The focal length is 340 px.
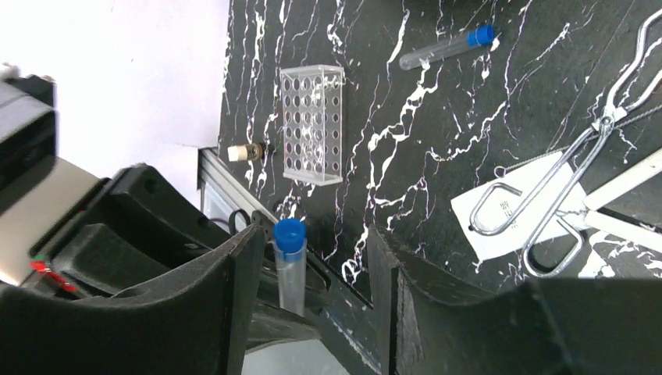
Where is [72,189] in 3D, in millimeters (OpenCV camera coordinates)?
(-122, -1, 158)

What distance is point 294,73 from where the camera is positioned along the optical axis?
0.385 m

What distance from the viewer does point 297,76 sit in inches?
15.19

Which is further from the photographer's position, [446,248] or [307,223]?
[307,223]

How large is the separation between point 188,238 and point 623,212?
10.64 inches

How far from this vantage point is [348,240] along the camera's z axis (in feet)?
1.386

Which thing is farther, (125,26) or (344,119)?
(125,26)

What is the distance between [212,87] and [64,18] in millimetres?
226

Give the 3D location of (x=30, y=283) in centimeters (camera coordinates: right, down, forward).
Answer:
(-12.1, 3.7, 13.5)

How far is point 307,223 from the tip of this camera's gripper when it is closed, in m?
0.335

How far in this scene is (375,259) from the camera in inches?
4.71

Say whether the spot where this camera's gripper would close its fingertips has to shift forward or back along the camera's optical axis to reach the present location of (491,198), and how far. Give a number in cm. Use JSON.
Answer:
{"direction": "forward", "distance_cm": 13.1}

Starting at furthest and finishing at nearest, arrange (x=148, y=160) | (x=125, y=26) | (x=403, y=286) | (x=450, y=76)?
1. (x=148, y=160)
2. (x=125, y=26)
3. (x=450, y=76)
4. (x=403, y=286)

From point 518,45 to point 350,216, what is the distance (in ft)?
0.801

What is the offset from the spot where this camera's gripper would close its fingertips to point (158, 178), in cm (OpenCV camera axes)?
(-8.1, -2.4, 2.4)

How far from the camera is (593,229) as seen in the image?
234 millimetres

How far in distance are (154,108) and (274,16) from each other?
294 mm

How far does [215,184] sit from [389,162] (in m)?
0.450

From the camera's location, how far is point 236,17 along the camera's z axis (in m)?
0.528

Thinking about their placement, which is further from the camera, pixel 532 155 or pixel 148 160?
pixel 148 160

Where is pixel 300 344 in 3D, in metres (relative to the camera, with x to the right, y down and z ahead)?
(-0.051, 0.252, 0.552)

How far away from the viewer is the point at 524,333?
3.7 centimetres

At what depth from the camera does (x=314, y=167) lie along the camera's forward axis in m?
0.402

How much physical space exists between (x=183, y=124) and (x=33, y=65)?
0.751 ft

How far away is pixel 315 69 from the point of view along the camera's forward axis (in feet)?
1.180

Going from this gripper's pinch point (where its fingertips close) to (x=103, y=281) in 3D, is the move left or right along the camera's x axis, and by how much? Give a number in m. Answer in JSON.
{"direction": "left", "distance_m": 0.085}

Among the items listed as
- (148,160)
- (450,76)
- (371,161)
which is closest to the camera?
(450,76)
